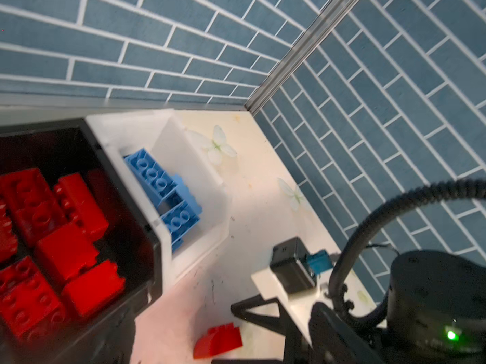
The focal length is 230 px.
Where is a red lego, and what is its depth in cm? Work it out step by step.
Position in the image: (218, 342)
Endpoints: (194, 347), (240, 334)
Span in pixels = √((240 − 194)² + (347 − 334)²) = 48 px
Real span ≈ 5.3 cm
Depth = focal length × real span ÷ span in pixels = 230 × 5.3 ÷ 48 = 25.4 cm
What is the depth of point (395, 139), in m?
0.505
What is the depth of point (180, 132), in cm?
31.3
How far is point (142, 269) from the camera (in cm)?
22.5
